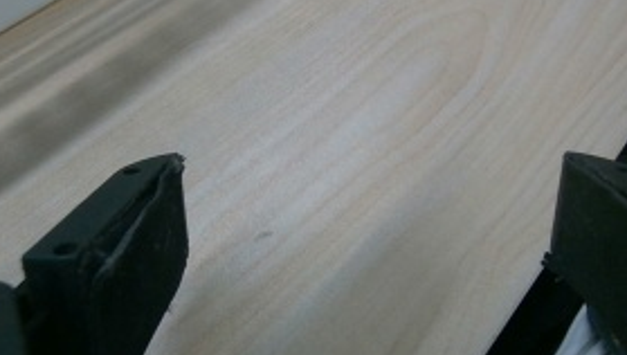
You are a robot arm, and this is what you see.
Quick check: how far is pixel (x=414, y=151) from pixel (x=171, y=293)? (Unit: mm)
around 79 mm

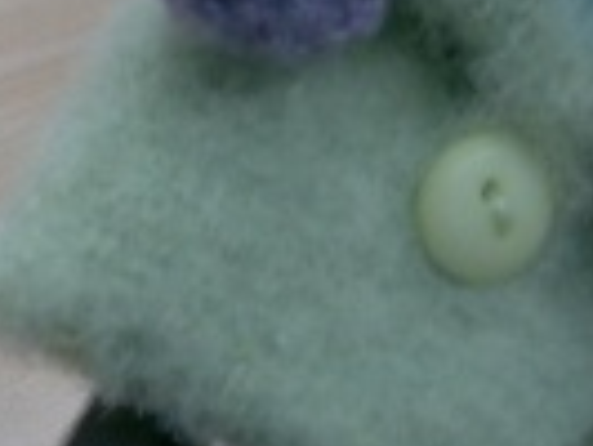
Quick check: how far is pixel (x=439, y=225) from pixel (x=292, y=341)? (Unit: mm)
around 17 mm

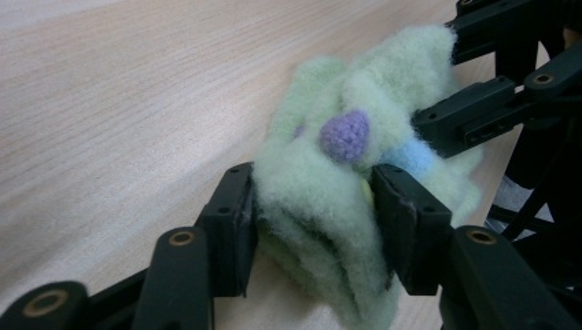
Quick check: how far is pixel (x=448, y=278) from pixel (x=214, y=125)? (Unit: mm)
around 93 mm

